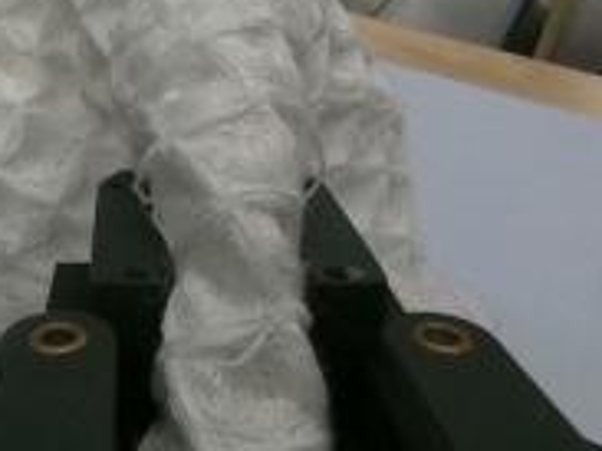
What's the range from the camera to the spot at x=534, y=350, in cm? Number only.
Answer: 30.5
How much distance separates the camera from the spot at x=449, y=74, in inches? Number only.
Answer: 18.8
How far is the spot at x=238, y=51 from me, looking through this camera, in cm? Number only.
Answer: 8.2
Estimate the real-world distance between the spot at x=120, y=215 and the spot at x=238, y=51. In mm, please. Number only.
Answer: 25
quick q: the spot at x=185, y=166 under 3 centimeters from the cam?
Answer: No.
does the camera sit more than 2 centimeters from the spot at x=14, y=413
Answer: Yes.
